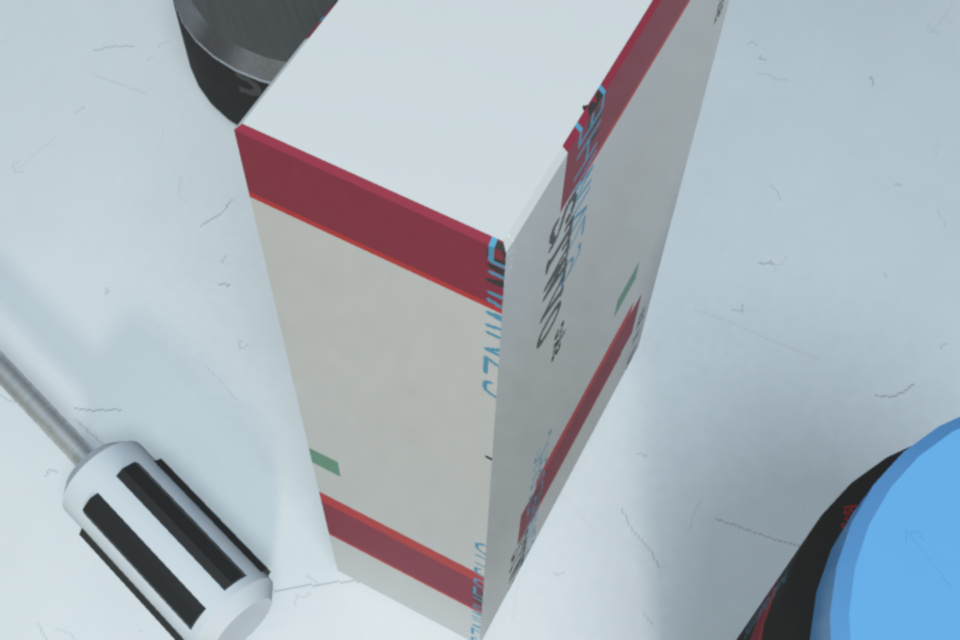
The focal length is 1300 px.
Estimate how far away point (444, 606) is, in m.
0.277
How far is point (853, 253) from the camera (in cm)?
34.3
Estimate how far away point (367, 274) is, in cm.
16.9
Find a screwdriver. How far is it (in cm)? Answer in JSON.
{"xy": [153, 530], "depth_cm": 27.8}
